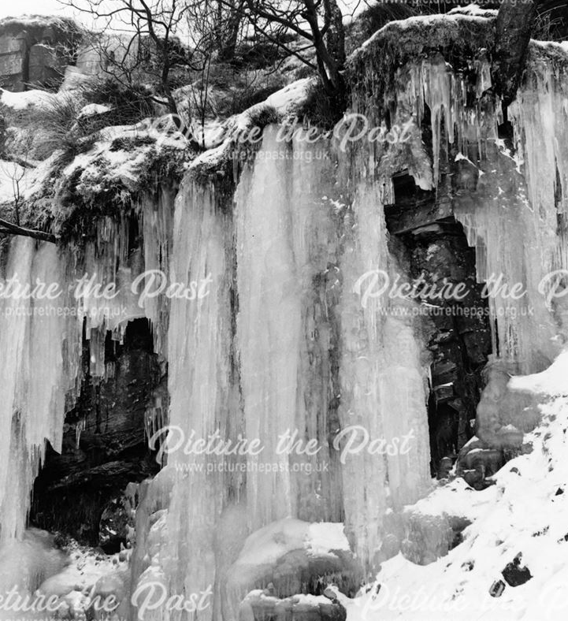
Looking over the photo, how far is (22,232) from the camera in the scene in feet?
40.6

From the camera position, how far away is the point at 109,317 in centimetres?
1232

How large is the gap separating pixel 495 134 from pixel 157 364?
5.43 m

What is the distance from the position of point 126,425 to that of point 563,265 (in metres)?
6.22

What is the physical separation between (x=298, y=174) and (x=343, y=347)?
2121 mm

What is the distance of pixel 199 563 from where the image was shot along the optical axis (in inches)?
414

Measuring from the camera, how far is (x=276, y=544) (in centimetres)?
942

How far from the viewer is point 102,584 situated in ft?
39.3

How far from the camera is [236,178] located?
1132cm

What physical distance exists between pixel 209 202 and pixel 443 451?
4.12 meters

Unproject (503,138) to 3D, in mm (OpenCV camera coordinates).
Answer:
(2428, -1908, 10438)

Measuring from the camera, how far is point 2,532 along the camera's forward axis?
12.4 meters

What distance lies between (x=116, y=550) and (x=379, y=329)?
5137 mm

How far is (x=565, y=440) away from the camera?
8.54 m

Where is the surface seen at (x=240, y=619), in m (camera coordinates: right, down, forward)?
(-0.42, 2.99, 9.19)

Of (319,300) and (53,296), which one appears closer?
(319,300)

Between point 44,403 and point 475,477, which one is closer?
point 475,477

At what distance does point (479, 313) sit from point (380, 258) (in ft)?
4.08

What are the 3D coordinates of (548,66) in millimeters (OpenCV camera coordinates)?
(2919, -2689, 10371)

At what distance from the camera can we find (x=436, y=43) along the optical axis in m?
10.3

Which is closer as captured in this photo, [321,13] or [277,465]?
[277,465]
